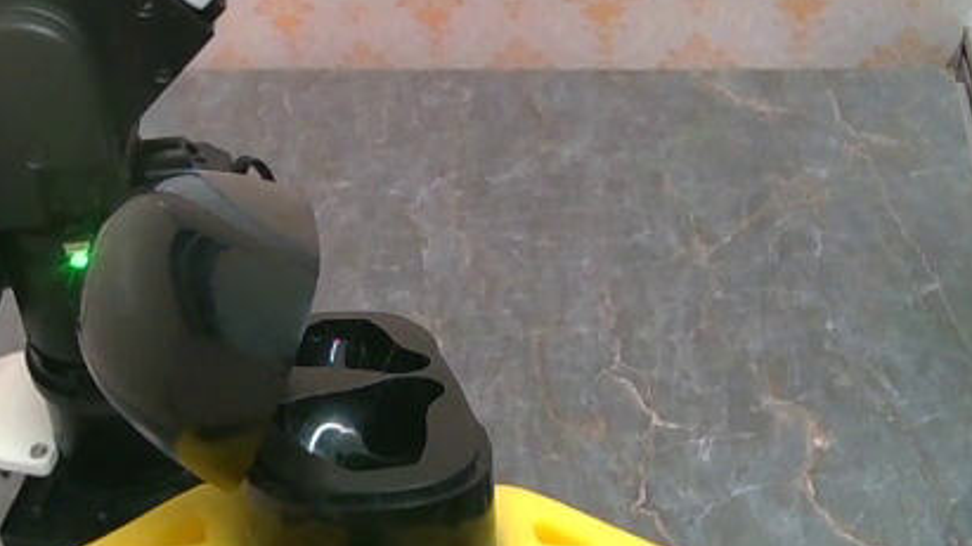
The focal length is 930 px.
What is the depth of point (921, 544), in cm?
33.9
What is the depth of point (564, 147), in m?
0.612
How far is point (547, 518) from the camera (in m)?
0.078
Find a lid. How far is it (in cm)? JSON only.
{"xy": [199, 284], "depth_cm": 6.6}
